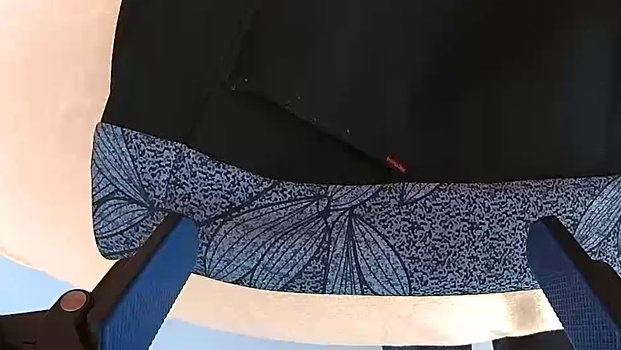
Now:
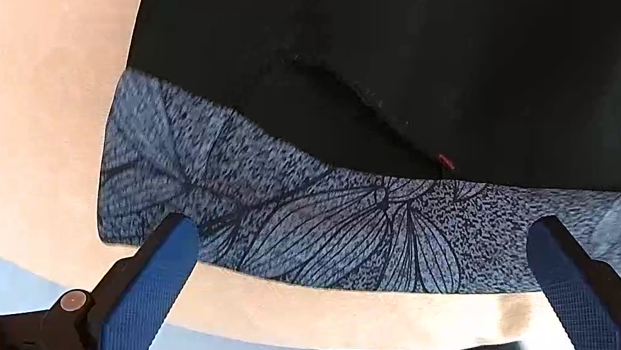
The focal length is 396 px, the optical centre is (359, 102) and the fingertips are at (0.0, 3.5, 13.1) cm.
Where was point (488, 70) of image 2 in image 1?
[435, 62]
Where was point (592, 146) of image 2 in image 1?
[569, 128]
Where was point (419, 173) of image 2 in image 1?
[368, 178]
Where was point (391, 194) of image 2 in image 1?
[333, 203]
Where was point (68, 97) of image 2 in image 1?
[84, 142]
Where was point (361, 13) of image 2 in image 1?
[291, 32]
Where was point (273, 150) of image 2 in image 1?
[218, 173]
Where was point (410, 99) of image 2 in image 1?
[352, 107]
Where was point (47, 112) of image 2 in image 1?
[72, 157]
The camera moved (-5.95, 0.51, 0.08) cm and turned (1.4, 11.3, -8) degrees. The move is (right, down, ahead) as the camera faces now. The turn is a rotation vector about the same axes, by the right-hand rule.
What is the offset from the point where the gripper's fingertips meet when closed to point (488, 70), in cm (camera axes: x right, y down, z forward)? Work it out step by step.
In image 1: (435, 62)
Lens distortion: small
Without the rotation = (435, 62) rotated by (-1.4, -11.3, 8) degrees = (360, 78)
Parallax in x = 360 - 488 = -128 px
Pixels from centre = 360 - 359 = 1 px
Depth = (focal length * move right - pixels from centre * move ahead) / parallax = (396 * (-5.95) - 1 * 0.08) / (-128) = (-2356.2 - 0.08) / (-128) = -2356.28 / (-128) = 18.4 cm
Right of the camera ~ 6.2 cm
Down from the camera ~ -1.5 cm
From the fingertips = (right, down, depth) - fingertips = (6.2, -1.5, 18.4) - (0.0, 3.5, 13.1) = (6.2, -5.0, 5.3) cm
Between the fingers? no
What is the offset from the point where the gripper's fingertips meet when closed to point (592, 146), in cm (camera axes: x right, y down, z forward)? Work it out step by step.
In image 1: (569, 128)
Lens distortion: too large to triangulate
Depth ~ 17.7 cm
Right of the camera ~ 11.9 cm
Down from the camera ~ 2.2 cm
From the fingertips = (right, down, depth) - fingertips = (11.9, 2.2, 17.7) - (0.0, 3.5, 13.1) = (11.9, -1.3, 4.6) cm
Between the fingers? no
